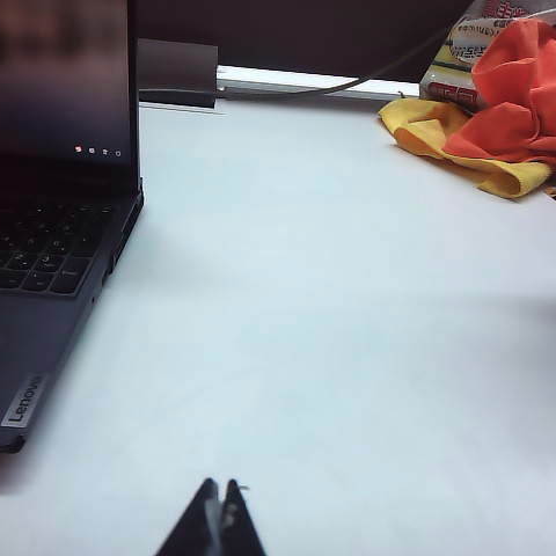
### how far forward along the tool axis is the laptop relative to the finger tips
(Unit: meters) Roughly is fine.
Approximately 0.29 m.

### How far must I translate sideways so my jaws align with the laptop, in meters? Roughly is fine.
Left 0.18 m.

